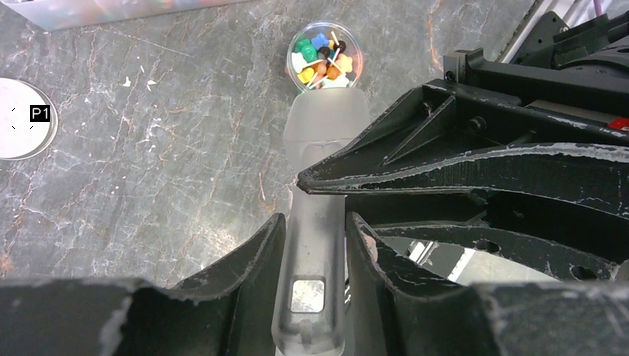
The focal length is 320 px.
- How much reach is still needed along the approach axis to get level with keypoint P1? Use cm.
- 17.9 centimeters
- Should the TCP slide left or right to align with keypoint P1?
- left
